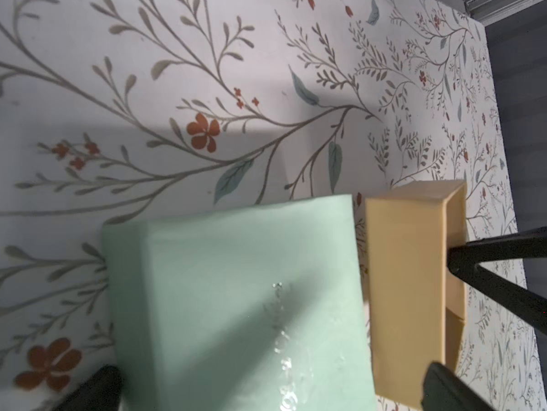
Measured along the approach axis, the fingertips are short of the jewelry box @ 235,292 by 0.7 cm.
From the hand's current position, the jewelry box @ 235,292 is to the left.
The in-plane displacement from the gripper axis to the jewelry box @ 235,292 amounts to 1.0 cm to the left and 2.6 cm up.
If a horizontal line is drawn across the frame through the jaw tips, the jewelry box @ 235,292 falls above it.
